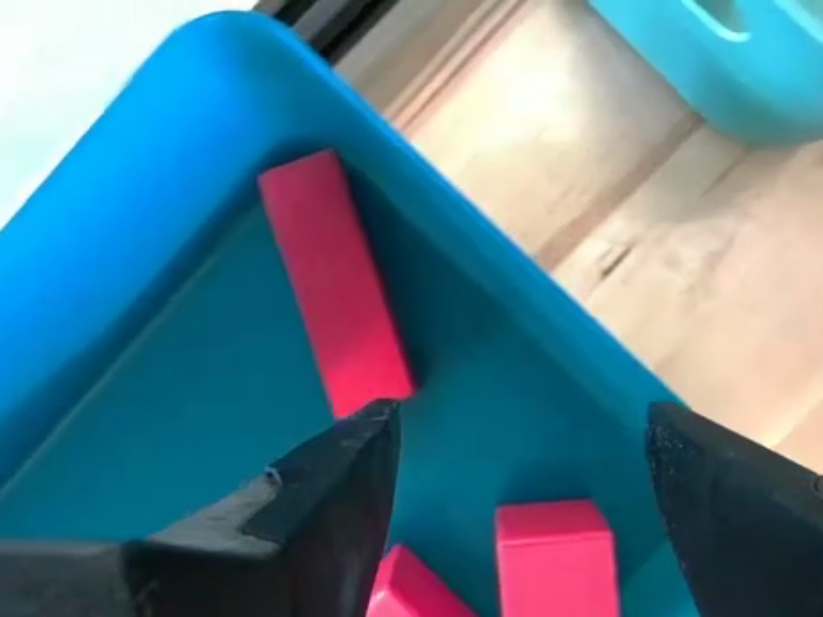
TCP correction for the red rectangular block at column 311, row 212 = left 59 millimeters and up 30 millimeters
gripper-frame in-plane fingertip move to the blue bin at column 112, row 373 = left 128 millimeters and down 21 millimeters
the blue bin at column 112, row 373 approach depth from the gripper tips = 71 millimeters
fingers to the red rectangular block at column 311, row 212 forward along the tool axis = 70 millimeters
